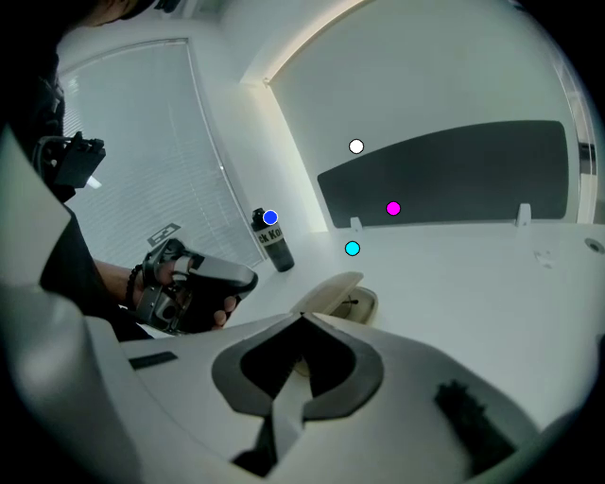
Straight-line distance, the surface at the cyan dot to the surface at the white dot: 43 cm.
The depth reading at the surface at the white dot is 51 cm.
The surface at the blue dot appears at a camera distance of 41 cm.
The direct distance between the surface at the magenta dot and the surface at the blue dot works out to 38 cm.
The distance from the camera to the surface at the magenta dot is 39 cm.
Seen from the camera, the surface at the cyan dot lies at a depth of 42 cm.
